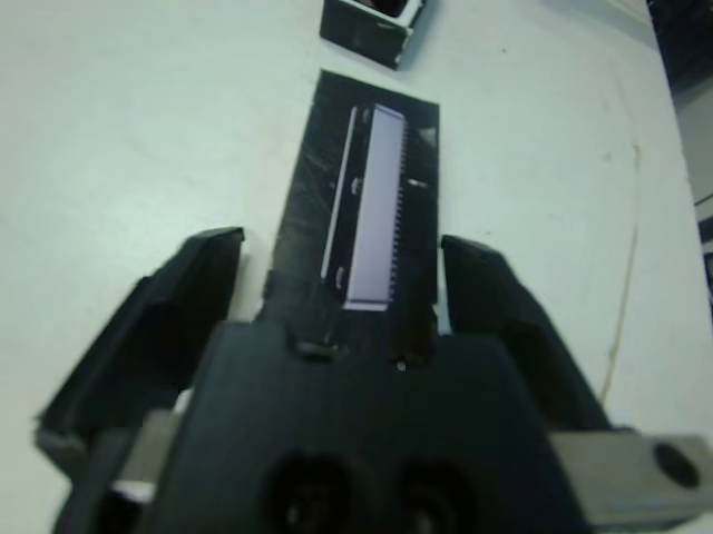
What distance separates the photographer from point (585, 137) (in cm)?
20.1

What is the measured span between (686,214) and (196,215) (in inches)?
10.76

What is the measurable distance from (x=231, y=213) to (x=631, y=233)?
20.4 cm

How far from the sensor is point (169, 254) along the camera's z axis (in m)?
0.118

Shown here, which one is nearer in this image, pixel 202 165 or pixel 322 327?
pixel 322 327

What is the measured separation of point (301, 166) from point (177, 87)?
0.089m

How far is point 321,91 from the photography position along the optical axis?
131mm

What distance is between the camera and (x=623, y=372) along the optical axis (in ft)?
0.449

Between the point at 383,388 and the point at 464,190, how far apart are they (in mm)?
137

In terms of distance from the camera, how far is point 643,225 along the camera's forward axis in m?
0.179

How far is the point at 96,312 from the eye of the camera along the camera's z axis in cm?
10.5

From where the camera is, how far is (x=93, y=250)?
0.371 ft

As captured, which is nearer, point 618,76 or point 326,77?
point 326,77

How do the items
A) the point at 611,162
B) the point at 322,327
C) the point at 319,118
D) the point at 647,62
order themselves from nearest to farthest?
the point at 322,327 → the point at 319,118 → the point at 611,162 → the point at 647,62

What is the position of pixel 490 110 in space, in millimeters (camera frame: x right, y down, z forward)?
(90, -93, 193)

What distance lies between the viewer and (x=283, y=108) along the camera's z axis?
0.521ft

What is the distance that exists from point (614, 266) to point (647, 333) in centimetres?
3.4

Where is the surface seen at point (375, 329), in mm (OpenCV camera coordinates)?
(11, 17, 90)

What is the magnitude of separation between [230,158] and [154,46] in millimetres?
78

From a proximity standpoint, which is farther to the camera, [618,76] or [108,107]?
[618,76]

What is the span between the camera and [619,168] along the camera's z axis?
19.5cm

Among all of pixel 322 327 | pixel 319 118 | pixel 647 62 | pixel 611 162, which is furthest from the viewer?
pixel 647 62

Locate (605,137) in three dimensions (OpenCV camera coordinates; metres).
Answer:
(0.171, -0.084, 0.206)
